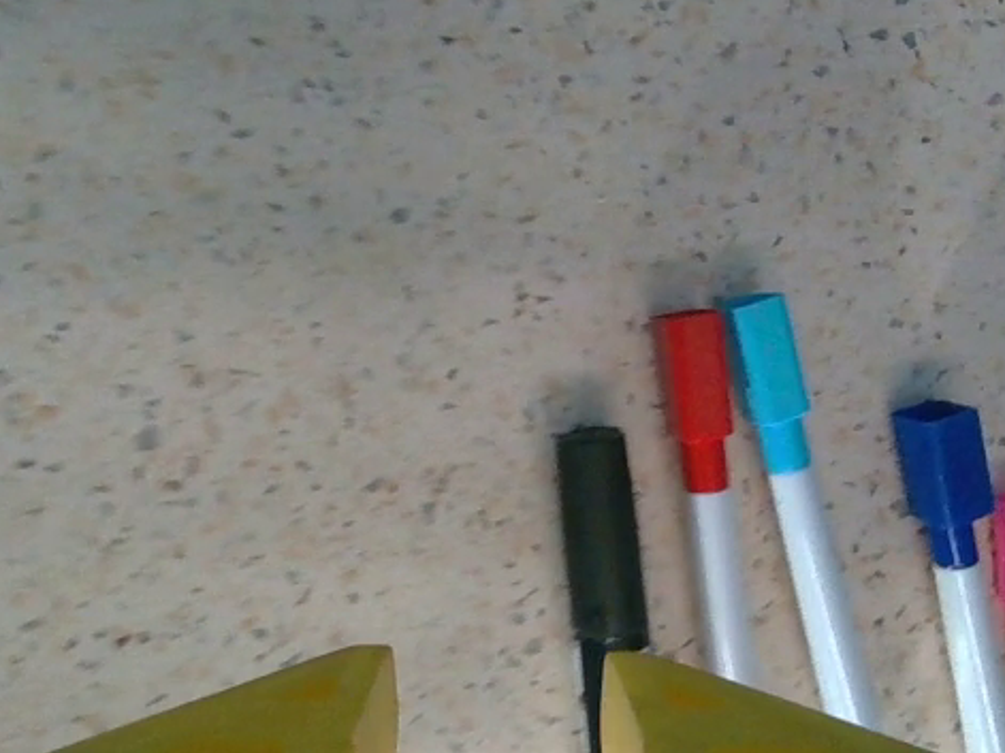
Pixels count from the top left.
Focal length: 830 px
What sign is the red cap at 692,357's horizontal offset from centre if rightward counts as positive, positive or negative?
Positive
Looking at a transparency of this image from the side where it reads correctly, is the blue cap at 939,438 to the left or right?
Right
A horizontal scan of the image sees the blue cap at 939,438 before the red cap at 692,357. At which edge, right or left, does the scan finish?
Left
